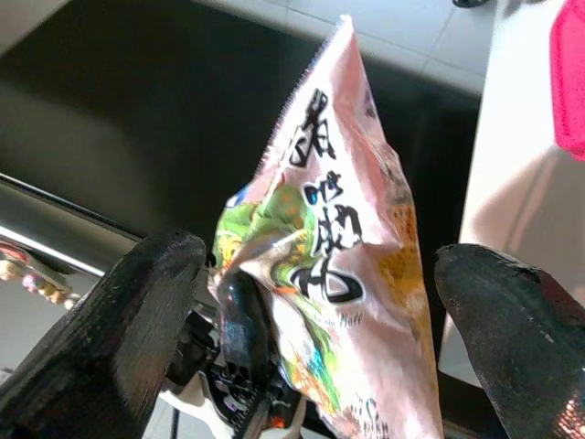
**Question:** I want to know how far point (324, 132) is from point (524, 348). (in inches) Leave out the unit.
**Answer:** 3

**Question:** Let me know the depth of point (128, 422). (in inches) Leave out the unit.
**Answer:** 3

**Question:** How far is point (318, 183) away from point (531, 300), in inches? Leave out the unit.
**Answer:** 3

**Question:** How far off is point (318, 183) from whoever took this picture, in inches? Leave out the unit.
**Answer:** 5

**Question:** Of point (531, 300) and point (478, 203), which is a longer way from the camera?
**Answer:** point (478, 203)

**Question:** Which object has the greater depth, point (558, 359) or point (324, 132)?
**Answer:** point (324, 132)

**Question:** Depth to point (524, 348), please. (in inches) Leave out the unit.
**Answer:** 3

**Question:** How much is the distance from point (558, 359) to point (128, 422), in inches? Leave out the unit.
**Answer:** 3

